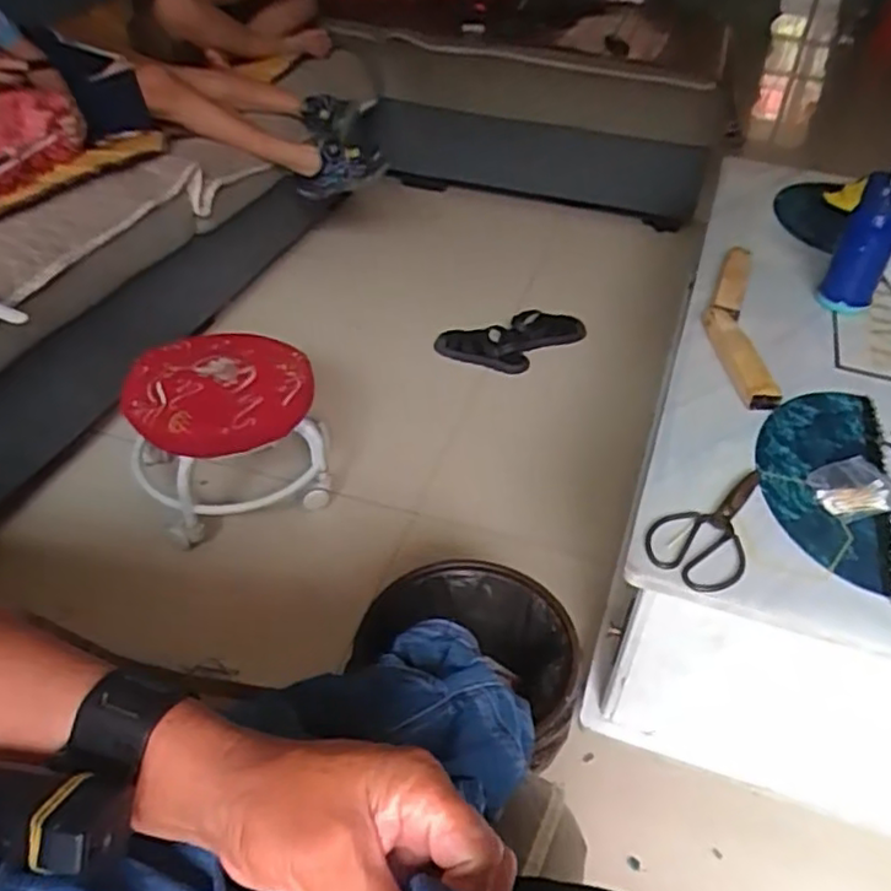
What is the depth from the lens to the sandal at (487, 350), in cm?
170.0
